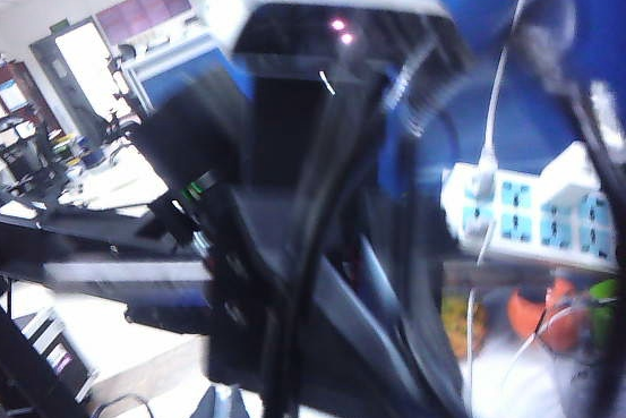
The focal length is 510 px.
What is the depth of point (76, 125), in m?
6.420
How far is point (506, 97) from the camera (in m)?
0.597
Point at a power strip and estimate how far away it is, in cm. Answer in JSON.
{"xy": [533, 229], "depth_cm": 57.1}
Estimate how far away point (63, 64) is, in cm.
620.1
